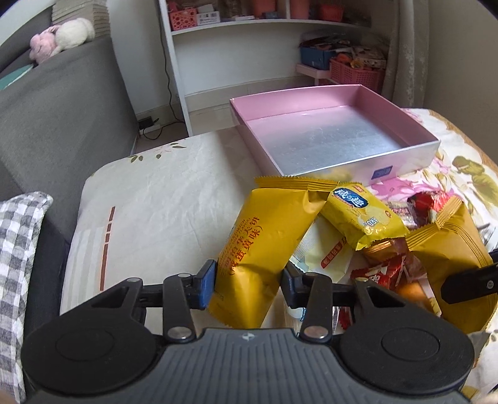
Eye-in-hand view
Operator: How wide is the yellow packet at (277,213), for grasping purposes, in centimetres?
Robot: 3.8 cm
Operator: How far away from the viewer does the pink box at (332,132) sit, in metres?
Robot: 0.312 m
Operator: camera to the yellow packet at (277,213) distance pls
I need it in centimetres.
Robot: 13.0 cm
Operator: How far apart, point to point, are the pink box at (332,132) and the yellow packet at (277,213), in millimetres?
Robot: 243 mm
